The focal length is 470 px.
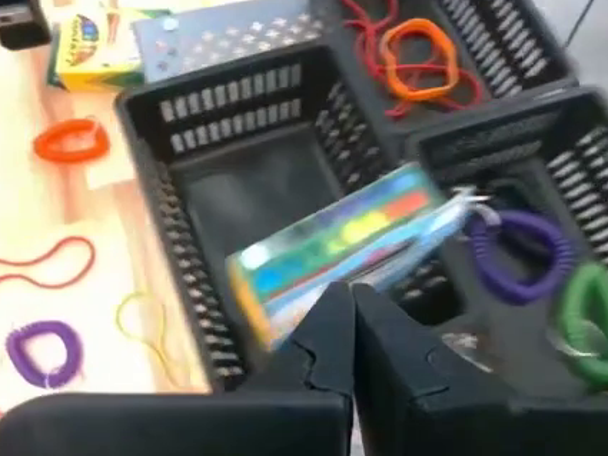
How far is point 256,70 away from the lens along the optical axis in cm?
23.1

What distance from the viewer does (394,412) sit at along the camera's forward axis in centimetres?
6.9

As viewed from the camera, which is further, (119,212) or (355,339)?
(119,212)

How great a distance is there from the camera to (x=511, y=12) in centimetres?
26.3

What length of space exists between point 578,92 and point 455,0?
11.1cm

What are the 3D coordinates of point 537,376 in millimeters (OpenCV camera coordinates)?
(119, 76, 234)

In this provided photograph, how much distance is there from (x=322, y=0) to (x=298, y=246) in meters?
0.16

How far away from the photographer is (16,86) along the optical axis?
1.397 feet

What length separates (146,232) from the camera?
0.39 meters

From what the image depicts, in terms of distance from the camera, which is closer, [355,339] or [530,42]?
[355,339]

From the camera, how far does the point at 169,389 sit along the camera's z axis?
34.7 cm

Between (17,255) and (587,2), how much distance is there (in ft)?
6.55

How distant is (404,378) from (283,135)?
0.22 meters

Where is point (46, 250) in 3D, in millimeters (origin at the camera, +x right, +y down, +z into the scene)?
(-208, 18, 376)

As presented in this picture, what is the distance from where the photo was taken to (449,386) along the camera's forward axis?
6.1cm

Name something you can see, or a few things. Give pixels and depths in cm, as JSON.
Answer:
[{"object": "card box", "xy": [338, 248], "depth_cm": 14.8}]

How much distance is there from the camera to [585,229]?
259mm

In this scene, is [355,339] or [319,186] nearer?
[355,339]
